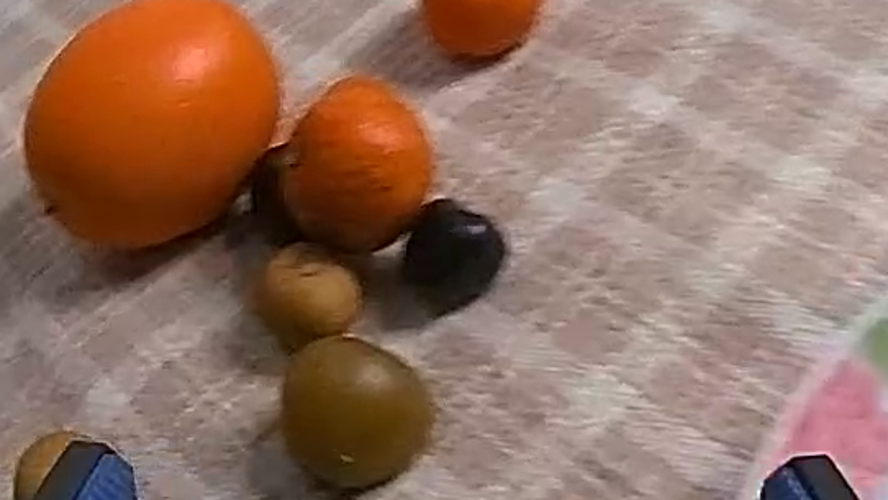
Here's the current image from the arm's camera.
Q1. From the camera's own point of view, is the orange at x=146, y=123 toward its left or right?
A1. left

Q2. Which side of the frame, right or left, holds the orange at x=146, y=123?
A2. left

